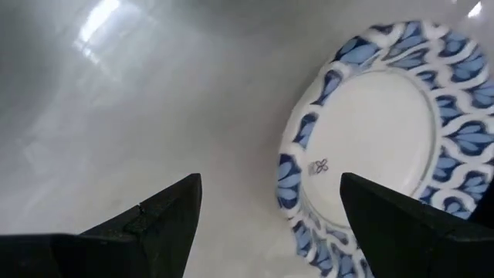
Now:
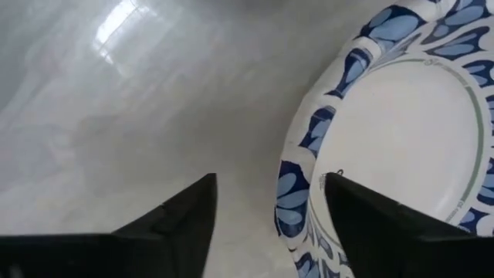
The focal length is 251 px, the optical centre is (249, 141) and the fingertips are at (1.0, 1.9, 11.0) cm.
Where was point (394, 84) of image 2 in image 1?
[364, 90]
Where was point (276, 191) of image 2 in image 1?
[276, 175]
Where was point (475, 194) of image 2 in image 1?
[431, 174]
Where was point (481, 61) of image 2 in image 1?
[428, 71]
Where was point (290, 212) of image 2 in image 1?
[287, 190]
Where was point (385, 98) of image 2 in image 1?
[358, 101]
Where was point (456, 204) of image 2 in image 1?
[417, 183]
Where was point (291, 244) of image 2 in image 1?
[289, 214]
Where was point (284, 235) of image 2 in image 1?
[284, 207]
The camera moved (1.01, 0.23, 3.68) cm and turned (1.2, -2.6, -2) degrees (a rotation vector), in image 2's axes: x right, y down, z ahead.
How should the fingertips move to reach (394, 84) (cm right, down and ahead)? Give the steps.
Same point in image 1: (364, 90)
Lens distortion: small
With the camera's turn undone = (364, 90) rotated by (-1.2, 2.6, 2) degrees = (379, 99)
Shift in x = 379 - 394 = -15 px
Pixels from centre = 379 - 249 = 130 px
Depth = (focal length × move right - pixels from centre × move ahead) / shift = (251 × 1.01 - 130 × 3.68) / (-15) = (253.51 - 478.4) / (-15) = -224.89 / (-15) = 15.0 cm
Right of the camera = (x - centre x) × depth / focal length = (394 - 249) × 15.0 / 251 = 8.7 cm
Down from the camera = (y - centre y) × depth / focal length = (84 - 141) × 15.0 / 251 = -3.4 cm
Offset = (right, down, depth) - fingertips = (8.7, -3.4, 15.0) - (1.0, 1.9, 11.0) = (7.7, -5.3, 4.0) cm
Would closing now pinch that exact spot? no
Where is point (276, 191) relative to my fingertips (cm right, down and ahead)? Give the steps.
Same point in image 1: (276, 175)
Lens distortion: small, but the parallax is too slight for a reliable depth
Depth ≈ 10.7 cm
Right of the camera = (x - centre x) × depth / focal length = (276 - 249) × 10.7 / 251 = 1.2 cm
Down from the camera = (y - centre y) × depth / focal length = (191 - 141) × 10.7 / 251 = 2.1 cm
Offset = (right, down, depth) - fingertips = (1.2, 2.1, 10.7) - (1.0, 1.9, 11.0) = (0.2, 0.2, -0.3) cm
Would closing now pinch that exact spot? yes
